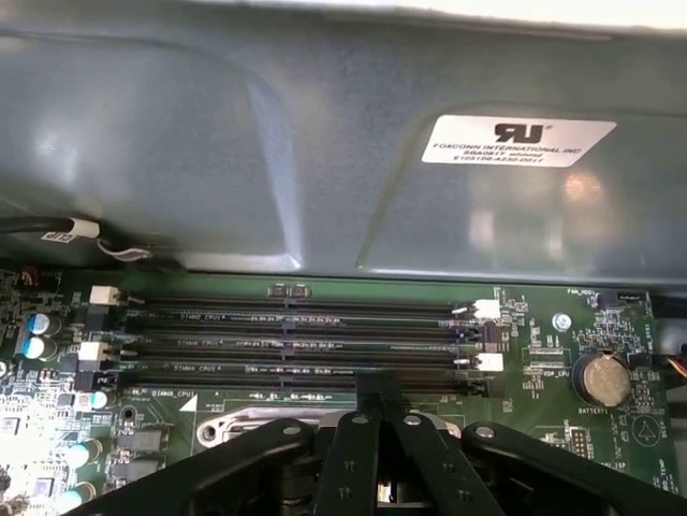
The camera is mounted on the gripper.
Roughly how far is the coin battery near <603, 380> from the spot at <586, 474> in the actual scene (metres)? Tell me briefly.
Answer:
Just about 0.104 metres.
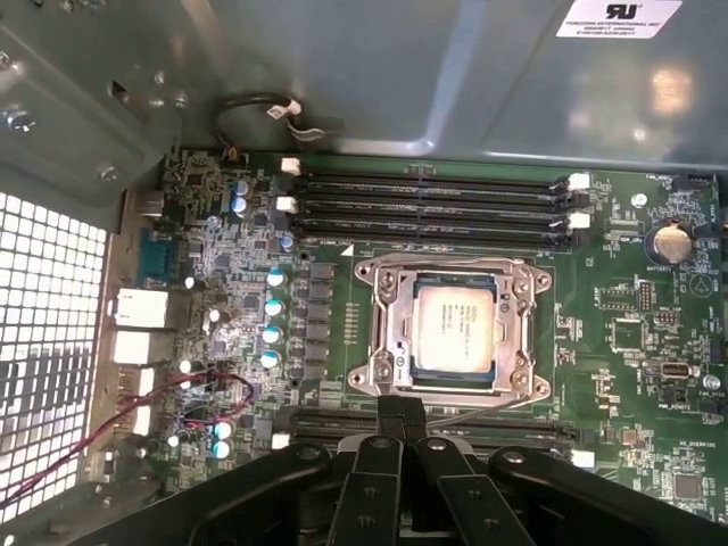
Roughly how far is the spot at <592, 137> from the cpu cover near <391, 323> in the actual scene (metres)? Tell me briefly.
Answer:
Just about 0.130 metres.
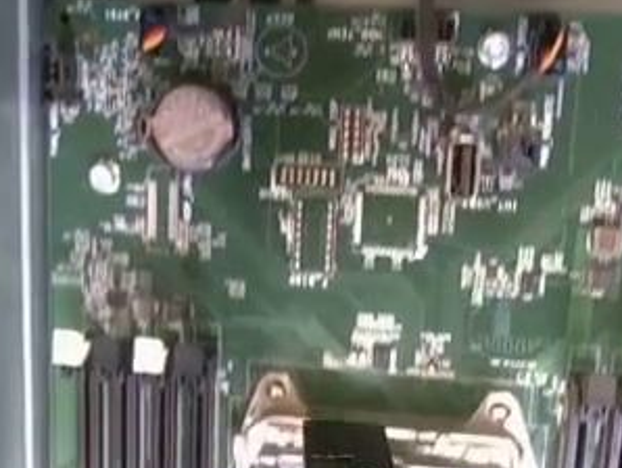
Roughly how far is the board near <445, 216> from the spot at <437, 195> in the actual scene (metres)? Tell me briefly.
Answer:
Just about 0.005 metres.
